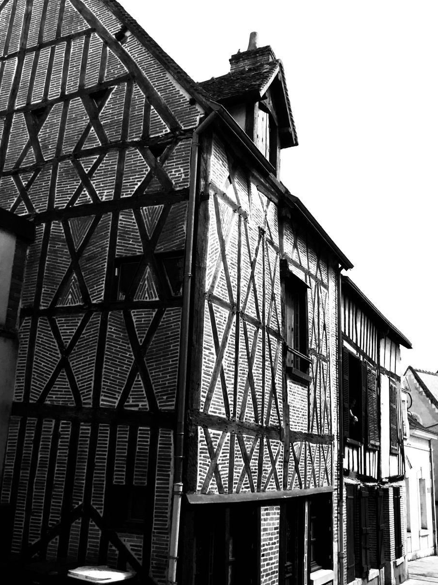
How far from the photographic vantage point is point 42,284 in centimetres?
780

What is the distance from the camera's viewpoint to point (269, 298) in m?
8.51

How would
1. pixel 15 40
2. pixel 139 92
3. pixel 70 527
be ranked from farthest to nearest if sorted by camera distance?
pixel 15 40
pixel 139 92
pixel 70 527

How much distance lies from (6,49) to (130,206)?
14.0ft

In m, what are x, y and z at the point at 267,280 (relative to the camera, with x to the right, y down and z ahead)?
(0.71, -0.18, 8.57)

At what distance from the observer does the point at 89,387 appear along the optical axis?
6.89m

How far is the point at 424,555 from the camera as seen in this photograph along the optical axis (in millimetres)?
17982

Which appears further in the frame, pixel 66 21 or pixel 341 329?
pixel 341 329

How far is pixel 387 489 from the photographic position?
1351 centimetres

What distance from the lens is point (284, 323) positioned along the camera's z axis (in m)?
9.00

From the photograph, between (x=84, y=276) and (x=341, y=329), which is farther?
(x=341, y=329)

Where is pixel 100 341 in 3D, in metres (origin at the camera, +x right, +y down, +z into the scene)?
(-1.41, 0.58, 6.99)

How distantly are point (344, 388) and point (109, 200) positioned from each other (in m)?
6.29

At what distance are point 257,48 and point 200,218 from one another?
5.05 m

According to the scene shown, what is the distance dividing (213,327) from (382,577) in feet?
28.8

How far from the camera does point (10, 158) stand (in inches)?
346

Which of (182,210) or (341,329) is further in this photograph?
(341,329)

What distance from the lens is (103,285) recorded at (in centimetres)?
724

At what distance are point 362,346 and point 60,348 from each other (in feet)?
25.1

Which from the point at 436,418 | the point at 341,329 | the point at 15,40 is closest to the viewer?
the point at 15,40

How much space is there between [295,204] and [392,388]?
769 cm

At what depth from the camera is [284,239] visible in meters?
9.32

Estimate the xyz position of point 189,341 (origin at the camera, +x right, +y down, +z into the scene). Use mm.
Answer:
(-329, 543, 6464)
